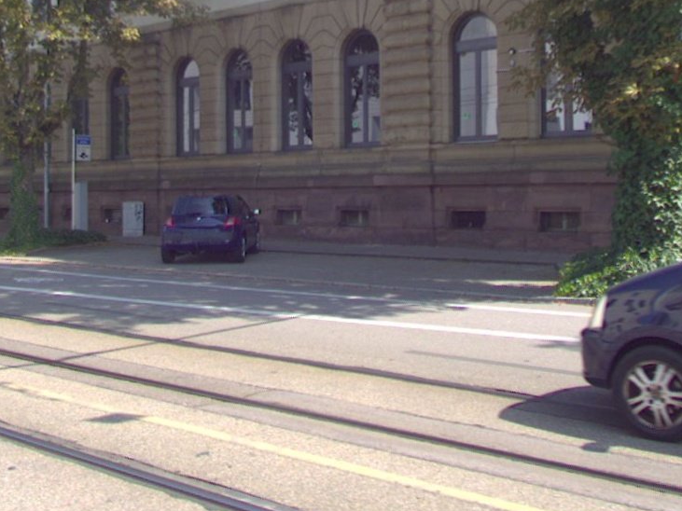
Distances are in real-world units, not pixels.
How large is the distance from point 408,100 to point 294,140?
510 cm

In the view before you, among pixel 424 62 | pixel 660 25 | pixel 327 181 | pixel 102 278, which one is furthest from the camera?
pixel 327 181

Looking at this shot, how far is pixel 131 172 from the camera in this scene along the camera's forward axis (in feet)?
94.9

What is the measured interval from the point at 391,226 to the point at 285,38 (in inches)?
242

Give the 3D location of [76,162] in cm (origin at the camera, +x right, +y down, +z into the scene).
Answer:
(-898, -307, 3107)

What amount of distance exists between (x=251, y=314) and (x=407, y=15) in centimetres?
1344

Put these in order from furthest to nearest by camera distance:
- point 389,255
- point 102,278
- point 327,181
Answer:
point 327,181
point 389,255
point 102,278

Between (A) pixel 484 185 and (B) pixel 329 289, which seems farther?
(A) pixel 484 185

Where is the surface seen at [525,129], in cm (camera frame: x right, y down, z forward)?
(404, -270, 2058)

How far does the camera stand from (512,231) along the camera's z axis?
20632 mm

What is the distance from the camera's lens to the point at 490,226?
2093cm

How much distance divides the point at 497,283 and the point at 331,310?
3912 millimetres

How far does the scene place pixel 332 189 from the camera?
78.5ft

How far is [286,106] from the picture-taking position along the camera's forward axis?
25.6 metres

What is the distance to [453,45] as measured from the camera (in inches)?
863

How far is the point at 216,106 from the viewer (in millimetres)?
26751

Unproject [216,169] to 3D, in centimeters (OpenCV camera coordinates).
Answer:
(-361, -244, 2668)

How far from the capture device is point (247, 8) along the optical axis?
25.7 meters

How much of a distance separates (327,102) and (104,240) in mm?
7712

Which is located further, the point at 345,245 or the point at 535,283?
the point at 345,245

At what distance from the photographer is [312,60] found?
79.7 feet

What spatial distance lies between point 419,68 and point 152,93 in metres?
10.1

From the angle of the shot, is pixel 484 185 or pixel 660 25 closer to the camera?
pixel 660 25
